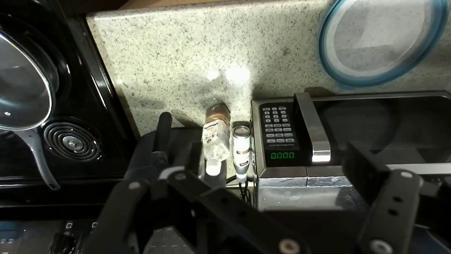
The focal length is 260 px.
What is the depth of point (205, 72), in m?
0.645
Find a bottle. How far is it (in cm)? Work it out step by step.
Location: (215, 131)
Edge pixels: (202, 139), (229, 139)
Size in pixels = 229 - 202 = 27 px
Real size ≈ 6.4 cm
Distance from the camera = focal length × real size / size in pixels = 260 × 6.4 / 27 = 61.6 cm
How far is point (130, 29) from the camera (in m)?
0.582
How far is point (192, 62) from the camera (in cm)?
62.9
